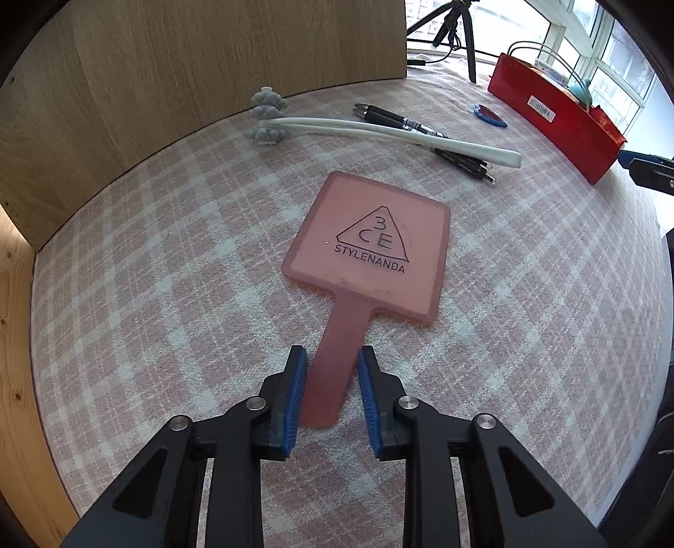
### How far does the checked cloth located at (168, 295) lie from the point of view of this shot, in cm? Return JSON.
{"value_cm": 13.9}

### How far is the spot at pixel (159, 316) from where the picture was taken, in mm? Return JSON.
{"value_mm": 132}

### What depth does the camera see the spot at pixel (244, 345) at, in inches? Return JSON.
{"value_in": 5.1}

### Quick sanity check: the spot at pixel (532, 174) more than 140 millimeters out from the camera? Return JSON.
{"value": true}

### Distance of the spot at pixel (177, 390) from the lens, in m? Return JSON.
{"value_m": 0.116}

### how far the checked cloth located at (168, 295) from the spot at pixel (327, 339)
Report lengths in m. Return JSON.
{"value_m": 0.103}

